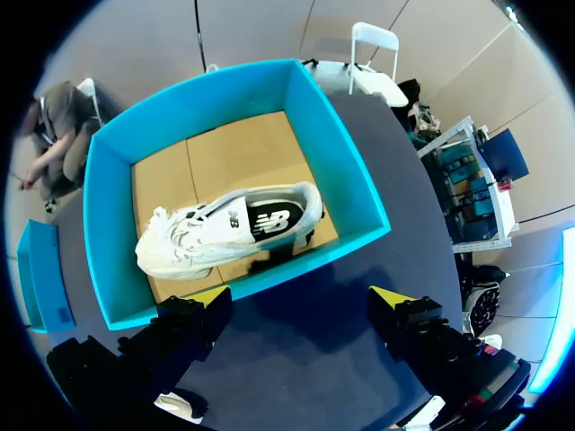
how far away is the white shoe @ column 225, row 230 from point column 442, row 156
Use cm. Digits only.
141.8
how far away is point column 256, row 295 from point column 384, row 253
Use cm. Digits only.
25.0
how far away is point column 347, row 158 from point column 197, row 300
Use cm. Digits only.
21.5
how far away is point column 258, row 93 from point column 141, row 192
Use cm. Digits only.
28.7
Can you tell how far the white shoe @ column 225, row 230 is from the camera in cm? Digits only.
19.5
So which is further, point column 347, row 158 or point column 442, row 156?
point column 442, row 156
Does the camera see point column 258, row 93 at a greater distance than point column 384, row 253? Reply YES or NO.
NO
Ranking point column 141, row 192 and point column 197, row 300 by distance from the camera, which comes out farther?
point column 141, row 192
